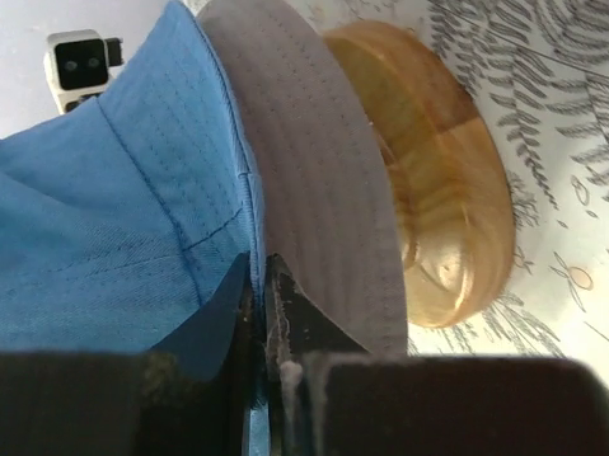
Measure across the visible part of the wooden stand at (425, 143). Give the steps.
Real span ≈ 12.5 cm
Opposite edges: (389, 24), (476, 311)
Span in pixels = √((476 - 389)² + (311 - 24)²) = 300 px
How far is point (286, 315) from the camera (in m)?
0.088
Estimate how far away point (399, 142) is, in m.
0.198
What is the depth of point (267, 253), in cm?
13.2
